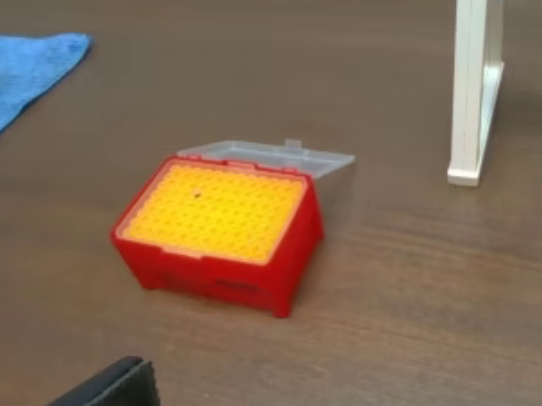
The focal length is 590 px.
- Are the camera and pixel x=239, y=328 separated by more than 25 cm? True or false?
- True
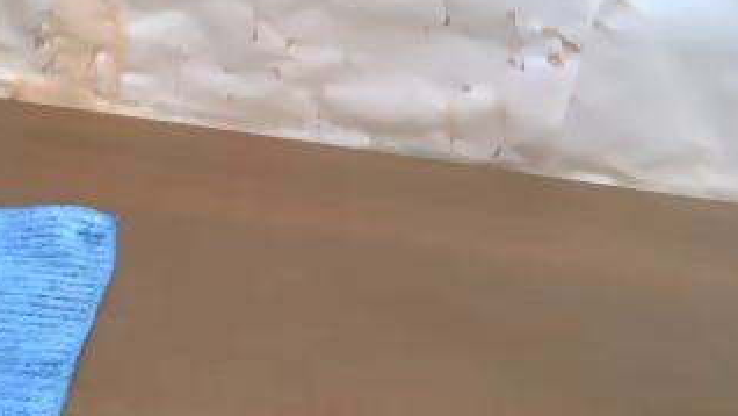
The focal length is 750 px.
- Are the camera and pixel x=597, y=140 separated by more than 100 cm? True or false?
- False
